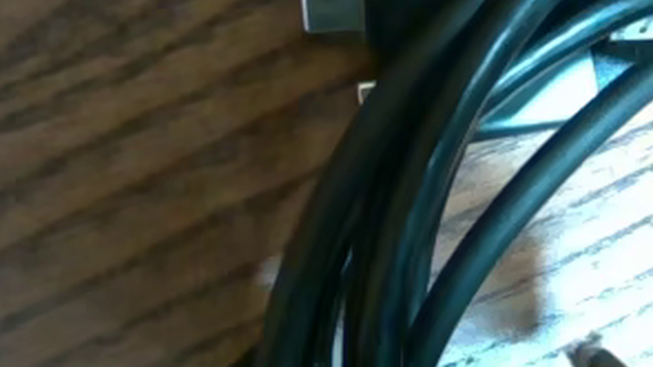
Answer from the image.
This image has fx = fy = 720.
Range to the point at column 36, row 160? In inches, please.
3.4in
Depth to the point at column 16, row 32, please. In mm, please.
81mm
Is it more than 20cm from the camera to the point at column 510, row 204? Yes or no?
no
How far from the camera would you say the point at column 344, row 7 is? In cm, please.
7.9cm
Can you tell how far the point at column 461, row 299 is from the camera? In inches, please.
3.1in
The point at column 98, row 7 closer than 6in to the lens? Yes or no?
yes
